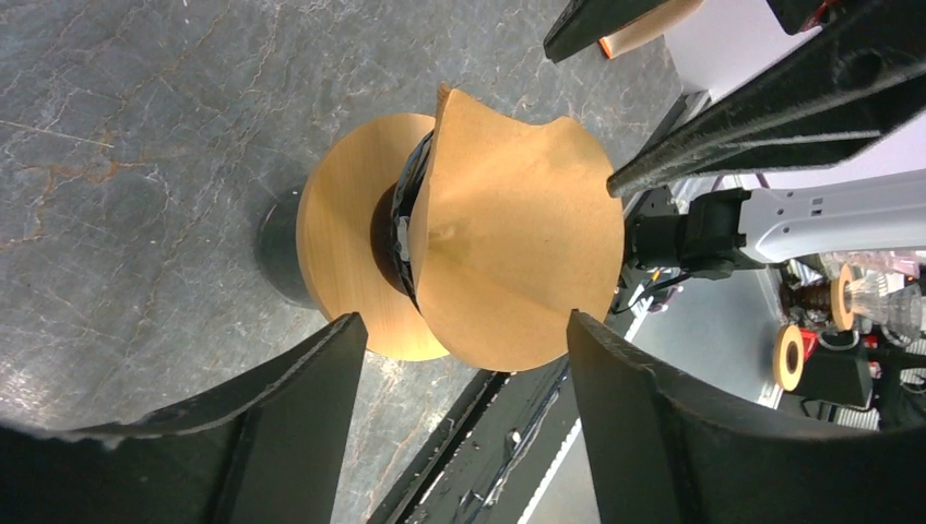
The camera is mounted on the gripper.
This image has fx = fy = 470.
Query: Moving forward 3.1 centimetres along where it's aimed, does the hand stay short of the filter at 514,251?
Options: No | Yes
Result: Yes
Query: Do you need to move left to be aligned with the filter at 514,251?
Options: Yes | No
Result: No
